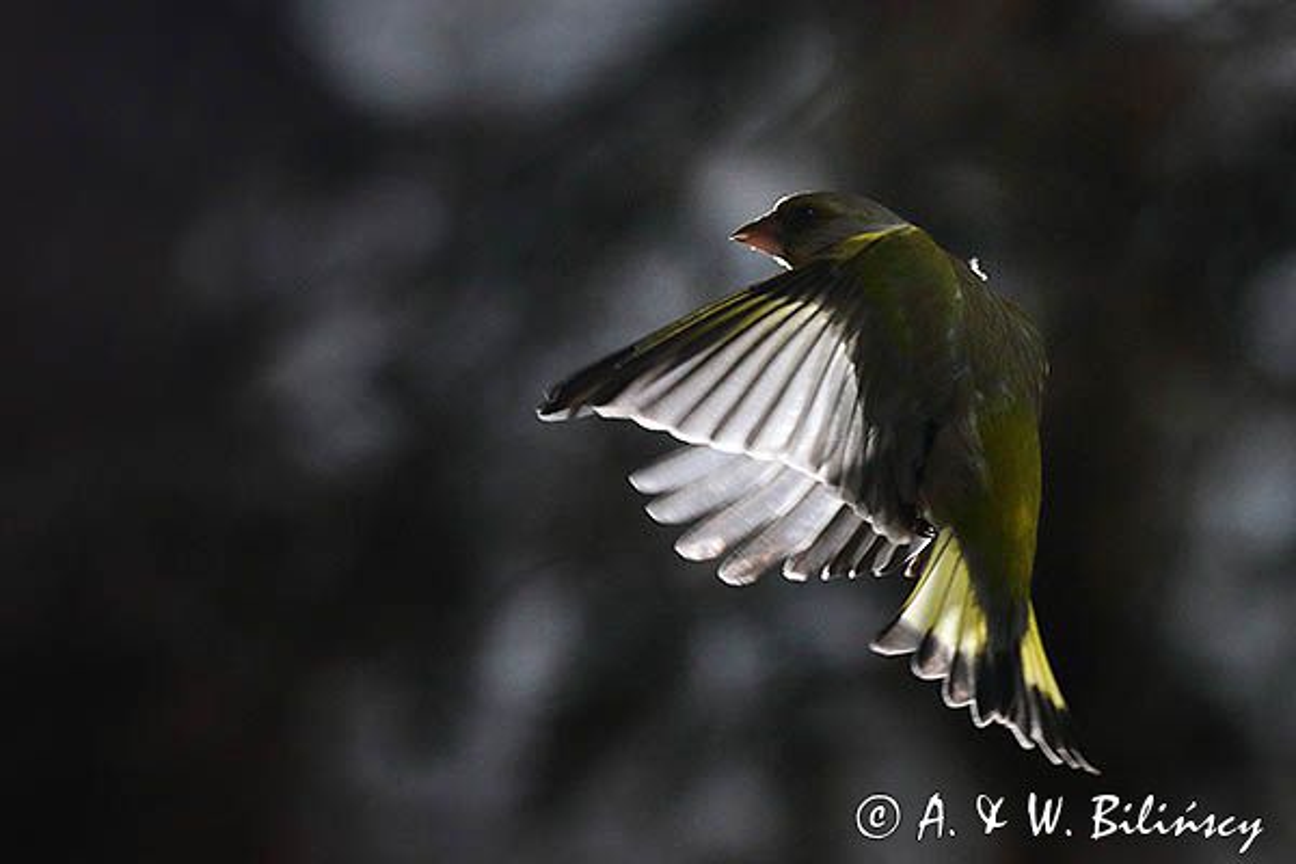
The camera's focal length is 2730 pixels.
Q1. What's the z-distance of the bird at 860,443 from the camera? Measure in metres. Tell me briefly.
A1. I'd estimate 0.577 m.

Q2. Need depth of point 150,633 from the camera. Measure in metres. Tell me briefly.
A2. It's about 0.826 m away.

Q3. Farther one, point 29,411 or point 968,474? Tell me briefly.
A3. Point 29,411 is the more distant one.

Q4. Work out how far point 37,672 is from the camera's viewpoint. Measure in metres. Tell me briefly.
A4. 0.816 m, roughly.

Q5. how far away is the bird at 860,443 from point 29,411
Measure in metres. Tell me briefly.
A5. Roughly 0.348 m in a straight line.

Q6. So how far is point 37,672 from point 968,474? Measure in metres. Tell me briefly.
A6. Just about 0.342 m.

